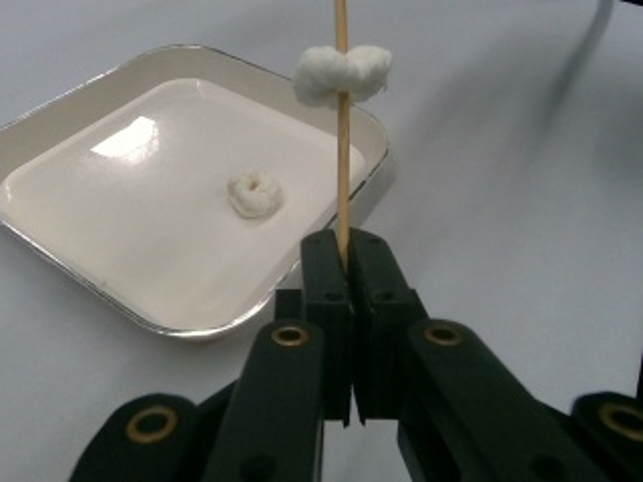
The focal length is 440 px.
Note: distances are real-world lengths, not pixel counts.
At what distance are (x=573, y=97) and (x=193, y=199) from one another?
250 millimetres

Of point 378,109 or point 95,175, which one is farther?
point 378,109

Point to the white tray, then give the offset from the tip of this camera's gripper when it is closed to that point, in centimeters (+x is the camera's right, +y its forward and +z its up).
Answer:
(71, 131), offset (-12.8, 9.7, 6.3)

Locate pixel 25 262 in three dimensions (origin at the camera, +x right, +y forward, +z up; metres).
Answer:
(-0.118, 0.166, -0.008)

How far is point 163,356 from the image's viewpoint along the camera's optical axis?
14.8 cm

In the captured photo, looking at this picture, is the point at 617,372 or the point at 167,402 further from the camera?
the point at 617,372

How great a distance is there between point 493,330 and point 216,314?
10.6cm

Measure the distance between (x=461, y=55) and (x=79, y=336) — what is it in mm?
297

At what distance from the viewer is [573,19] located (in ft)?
1.213

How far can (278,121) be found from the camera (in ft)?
0.780

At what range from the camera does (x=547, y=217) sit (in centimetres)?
21.4

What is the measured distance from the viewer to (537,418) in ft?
0.171

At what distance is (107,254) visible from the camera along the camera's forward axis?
0.561 ft

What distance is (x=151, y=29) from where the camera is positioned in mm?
296

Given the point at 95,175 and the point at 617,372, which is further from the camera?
the point at 95,175

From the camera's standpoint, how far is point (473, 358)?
62 millimetres

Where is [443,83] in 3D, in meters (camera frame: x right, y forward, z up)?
(0.078, 0.286, 0.102)

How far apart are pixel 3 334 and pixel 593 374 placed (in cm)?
21.3
